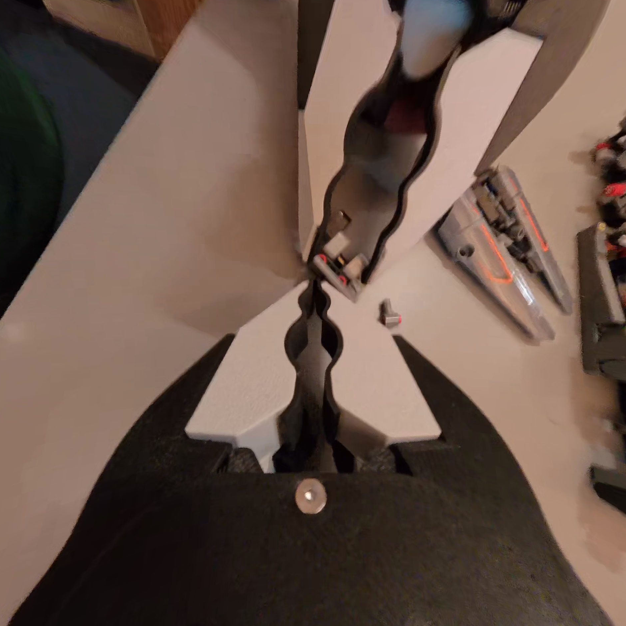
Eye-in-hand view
Query: How far does the camera sit from the spot at pixel column 476, row 418?
A. 68 mm B. 131 mm
Result: A
Query: How far does the camera sit from the spot at pixel column 622, row 139?
A. 130 mm B. 210 mm
Result: B
Query: How far does the camera sit from the spot at pixel column 156, row 33?
A. 930 mm B. 489 mm C. 1769 mm D. 3363 mm
Result: B
Query: How far does the camera sit from the spot at pixel column 470, row 23?
A. 98 mm B. 56 mm C. 32 mm
Result: A
